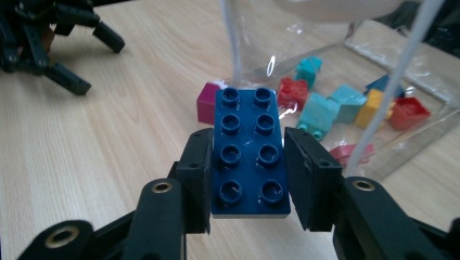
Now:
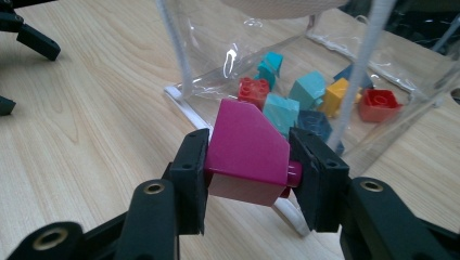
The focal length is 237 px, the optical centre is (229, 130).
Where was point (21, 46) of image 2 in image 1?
[92, 39]
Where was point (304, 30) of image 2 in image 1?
[342, 39]
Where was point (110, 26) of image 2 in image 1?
[163, 26]
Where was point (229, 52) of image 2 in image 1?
[270, 55]
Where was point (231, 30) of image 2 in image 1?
[272, 36]
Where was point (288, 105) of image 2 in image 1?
[328, 105]
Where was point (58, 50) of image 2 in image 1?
[122, 44]
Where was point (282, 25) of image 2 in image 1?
[320, 33]
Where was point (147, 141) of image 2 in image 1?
[196, 126]
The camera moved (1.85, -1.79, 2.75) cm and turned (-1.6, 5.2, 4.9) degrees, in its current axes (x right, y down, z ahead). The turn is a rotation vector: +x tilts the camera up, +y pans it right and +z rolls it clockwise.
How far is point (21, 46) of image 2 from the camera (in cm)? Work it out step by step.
Match in image 1: (92, 39)
Lens distortion: small
With the camera's turn undone = (92, 39) rotated by (1.6, -5.2, -4.9) degrees = (52, 39)
Shift in x = 52 - 21 = 31 px
Pixels from centre = 52 - 229 = -177 px
Depth = (focal length * move right - pixels from centre * move ahead) / shift = (237 * 1.85 - (-177) * 2.75) / 31 = (438.45 - (-486.75)) / 31 = 925.2 / 31 = 29.8 cm
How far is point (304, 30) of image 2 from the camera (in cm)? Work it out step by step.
Match in image 1: (342, 39)
Lens distortion: small
With the camera's turn undone = (342, 39) rotated by (1.6, -5.2, -4.9) degrees = (310, 27)
Shift in x = 310 - 304 = 6 px, too small to triangulate
Depth: about 37.1 cm
